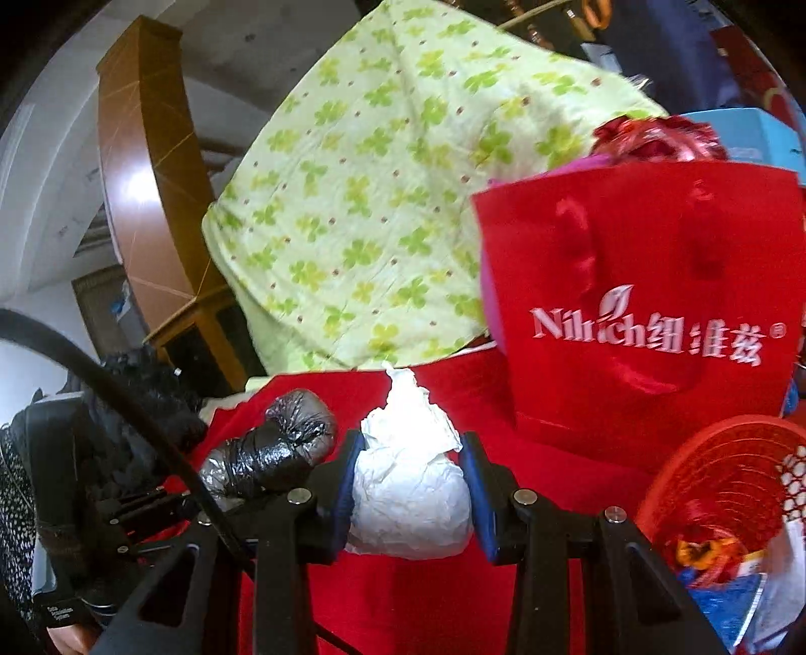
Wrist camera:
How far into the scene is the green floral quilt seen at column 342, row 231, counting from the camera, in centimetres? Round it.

95 centimetres.

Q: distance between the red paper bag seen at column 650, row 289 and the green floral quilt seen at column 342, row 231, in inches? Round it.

36 inches.

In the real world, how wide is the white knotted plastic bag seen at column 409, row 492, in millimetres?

34 millimetres.

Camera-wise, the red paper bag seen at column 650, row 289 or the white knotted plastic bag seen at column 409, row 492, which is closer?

The white knotted plastic bag.

